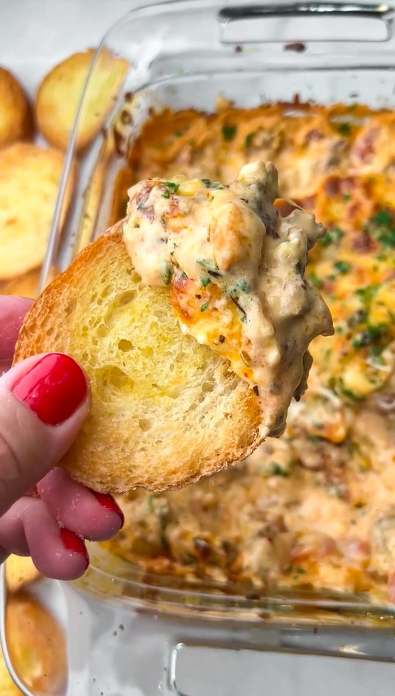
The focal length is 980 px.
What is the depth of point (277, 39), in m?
0.285
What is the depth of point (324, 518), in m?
0.259
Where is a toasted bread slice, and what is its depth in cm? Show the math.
Location: (140, 377)
Endpoints: (67, 271), (203, 473)
Span in pixels = √((203 − 67)² + (473 − 271)²) = 244 px
Actual span ≈ 5.0 cm
Distance = focal length × actual span ÷ span in pixels = 980 × 5.0 ÷ 244 = 20.1 cm
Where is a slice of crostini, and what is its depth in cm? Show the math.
Location: (184, 330)
Endpoints: (104, 488), (265, 165)
Span in pixels = √((265 − 104)² + (488 − 165)²) = 361 px
Actual span ≈ 7.3 cm
Distance = focal length × actual span ÷ span in pixels = 980 × 7.3 ÷ 361 = 19.8 cm
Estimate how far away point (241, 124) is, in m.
0.290
